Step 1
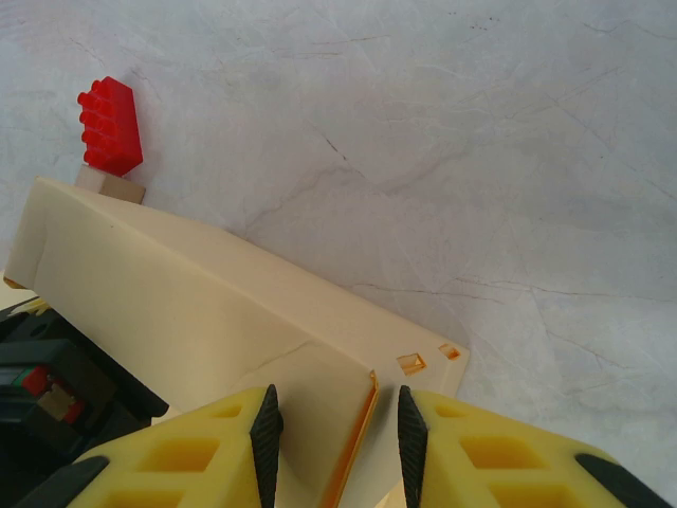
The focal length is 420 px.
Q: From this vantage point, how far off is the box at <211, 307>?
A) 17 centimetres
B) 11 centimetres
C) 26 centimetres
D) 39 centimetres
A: B) 11 centimetres
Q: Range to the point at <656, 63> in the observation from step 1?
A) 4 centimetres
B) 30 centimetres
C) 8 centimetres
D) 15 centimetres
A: D) 15 centimetres
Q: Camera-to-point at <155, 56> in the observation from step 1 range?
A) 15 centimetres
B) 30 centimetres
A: B) 30 centimetres
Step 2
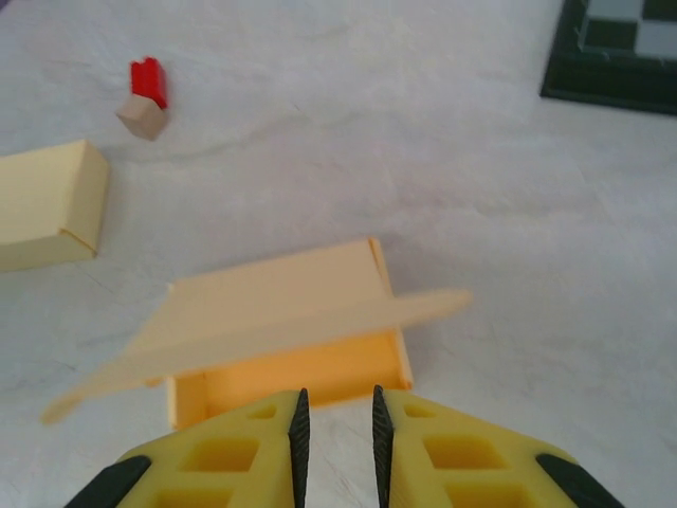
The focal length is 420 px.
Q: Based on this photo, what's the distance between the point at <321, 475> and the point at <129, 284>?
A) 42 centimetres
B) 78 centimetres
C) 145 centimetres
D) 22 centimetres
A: D) 22 centimetres
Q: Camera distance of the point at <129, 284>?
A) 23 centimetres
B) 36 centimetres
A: B) 36 centimetres
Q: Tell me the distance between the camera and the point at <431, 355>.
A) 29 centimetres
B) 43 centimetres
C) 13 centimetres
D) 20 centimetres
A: A) 29 centimetres
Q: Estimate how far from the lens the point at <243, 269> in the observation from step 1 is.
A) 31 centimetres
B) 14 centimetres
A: B) 14 centimetres
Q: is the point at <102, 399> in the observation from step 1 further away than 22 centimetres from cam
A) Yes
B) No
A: B) No
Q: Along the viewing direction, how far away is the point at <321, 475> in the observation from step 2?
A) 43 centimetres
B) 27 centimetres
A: B) 27 centimetres
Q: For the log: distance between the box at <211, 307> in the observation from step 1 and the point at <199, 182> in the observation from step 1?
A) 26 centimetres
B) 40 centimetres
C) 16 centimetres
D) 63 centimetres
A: C) 16 centimetres
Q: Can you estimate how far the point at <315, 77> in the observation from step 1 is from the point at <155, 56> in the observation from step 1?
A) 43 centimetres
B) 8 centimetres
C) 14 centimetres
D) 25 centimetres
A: C) 14 centimetres
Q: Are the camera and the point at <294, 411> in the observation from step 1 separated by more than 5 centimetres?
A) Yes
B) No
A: A) Yes
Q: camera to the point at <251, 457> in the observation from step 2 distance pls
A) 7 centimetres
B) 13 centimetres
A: A) 7 centimetres
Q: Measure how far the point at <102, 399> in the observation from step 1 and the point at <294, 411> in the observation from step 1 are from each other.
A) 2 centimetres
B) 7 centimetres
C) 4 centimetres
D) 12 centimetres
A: B) 7 centimetres
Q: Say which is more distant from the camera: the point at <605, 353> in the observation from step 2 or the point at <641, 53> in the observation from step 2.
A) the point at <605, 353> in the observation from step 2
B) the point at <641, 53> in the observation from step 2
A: B) the point at <641, 53> in the observation from step 2
